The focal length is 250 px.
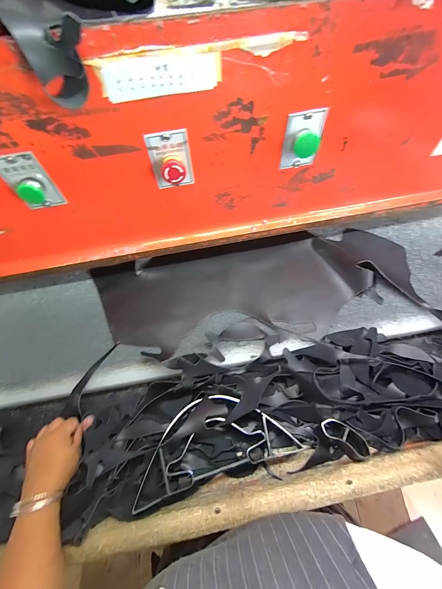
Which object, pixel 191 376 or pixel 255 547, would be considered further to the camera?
pixel 191 376

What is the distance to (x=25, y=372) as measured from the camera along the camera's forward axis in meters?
0.492

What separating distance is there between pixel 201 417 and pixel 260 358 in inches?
5.87

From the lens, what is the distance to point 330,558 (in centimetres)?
19.8

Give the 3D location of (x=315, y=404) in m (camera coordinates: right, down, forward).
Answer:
(0.176, 0.204, 0.472)

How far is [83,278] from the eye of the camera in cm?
58.6

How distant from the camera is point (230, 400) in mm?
441

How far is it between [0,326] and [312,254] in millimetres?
691

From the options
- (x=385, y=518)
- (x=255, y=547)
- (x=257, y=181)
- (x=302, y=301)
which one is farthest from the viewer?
(x=385, y=518)

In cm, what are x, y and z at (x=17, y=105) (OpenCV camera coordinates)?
(-24.1, -22.4, 30.0)

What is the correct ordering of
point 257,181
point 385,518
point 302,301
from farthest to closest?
1. point 385,518
2. point 302,301
3. point 257,181

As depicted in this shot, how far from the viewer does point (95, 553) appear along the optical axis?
1.132 ft

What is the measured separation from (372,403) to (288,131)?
48.2cm

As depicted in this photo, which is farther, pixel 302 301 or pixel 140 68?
pixel 302 301

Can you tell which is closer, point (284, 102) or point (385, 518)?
point (284, 102)

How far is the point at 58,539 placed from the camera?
0.337 meters

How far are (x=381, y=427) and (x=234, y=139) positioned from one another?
525 millimetres

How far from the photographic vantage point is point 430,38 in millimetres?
322

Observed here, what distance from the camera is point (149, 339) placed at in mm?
525

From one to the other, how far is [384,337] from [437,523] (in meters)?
1.300

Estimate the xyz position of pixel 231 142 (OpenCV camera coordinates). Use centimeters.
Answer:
(1.5, -23.3, 38.9)

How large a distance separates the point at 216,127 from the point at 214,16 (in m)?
0.112

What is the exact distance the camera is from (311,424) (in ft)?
1.467
